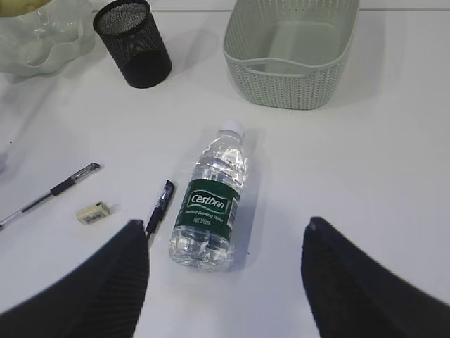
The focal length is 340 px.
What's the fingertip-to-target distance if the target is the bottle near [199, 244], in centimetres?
roughly 22.5 cm

